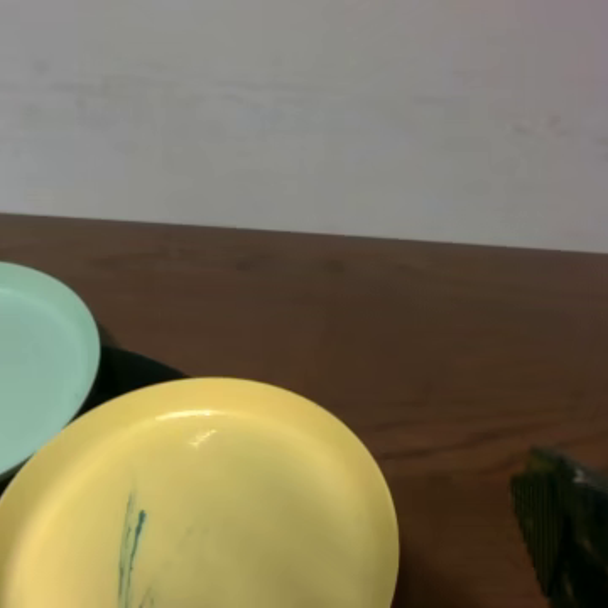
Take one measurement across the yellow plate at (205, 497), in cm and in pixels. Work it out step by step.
Real span ≈ 17.8 cm
Edges: (5, 492), (389, 492)
Span in pixels = 389 - 5 = 384 px
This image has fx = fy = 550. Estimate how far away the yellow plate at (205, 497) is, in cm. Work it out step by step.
Distance = focal length × real span / span in pixels = 550 × 17.8 / 384 = 25.5 cm
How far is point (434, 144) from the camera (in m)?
0.57
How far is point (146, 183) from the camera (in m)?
0.60
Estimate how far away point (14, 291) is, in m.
0.38
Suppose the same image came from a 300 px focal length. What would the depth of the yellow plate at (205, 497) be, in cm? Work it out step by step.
Distance = focal length × real span / span in pixels = 300 × 17.8 / 384 = 13.9 cm
